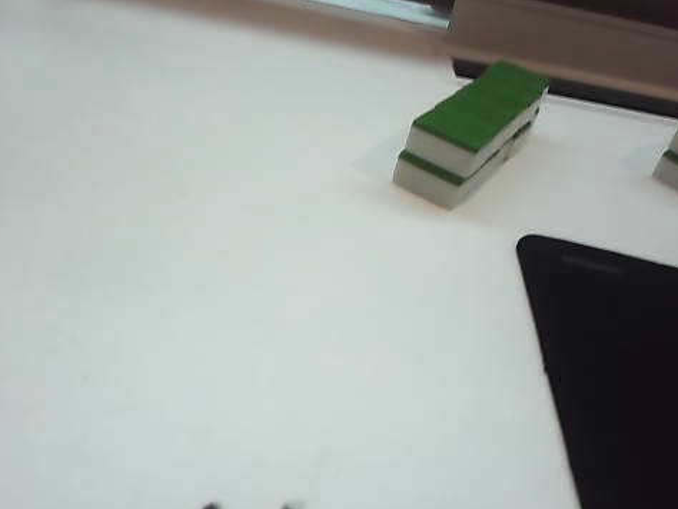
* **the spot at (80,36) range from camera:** 49.8 centimeters
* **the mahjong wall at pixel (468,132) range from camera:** 39.4 centimeters
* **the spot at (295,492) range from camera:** 22.6 centimeters
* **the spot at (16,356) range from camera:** 24.7 centimeters
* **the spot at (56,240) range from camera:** 30.5 centimeters
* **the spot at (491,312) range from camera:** 33.2 centimeters
